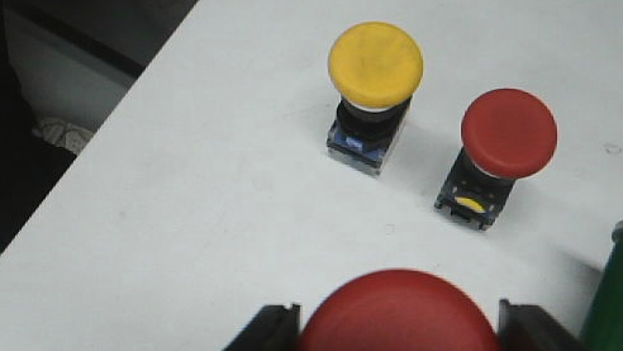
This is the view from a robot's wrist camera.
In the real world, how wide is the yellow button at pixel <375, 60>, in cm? Approximately 3.7 centimeters.
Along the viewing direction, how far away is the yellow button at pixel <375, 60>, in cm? Approximately 24.8 centimeters.
